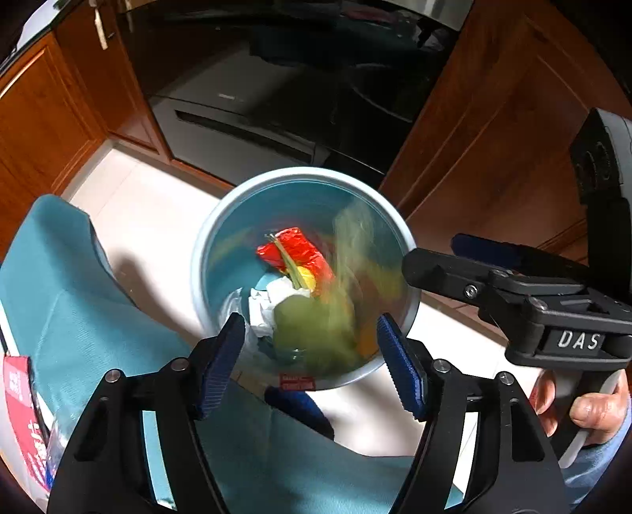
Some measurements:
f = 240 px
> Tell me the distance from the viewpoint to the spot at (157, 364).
The depth is 15.5 centimeters.
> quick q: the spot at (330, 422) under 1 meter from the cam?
Yes
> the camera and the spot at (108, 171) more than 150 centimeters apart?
No
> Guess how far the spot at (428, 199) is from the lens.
It's 33.3 centimeters away.
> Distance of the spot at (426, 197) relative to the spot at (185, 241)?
64.9 centimeters or so.
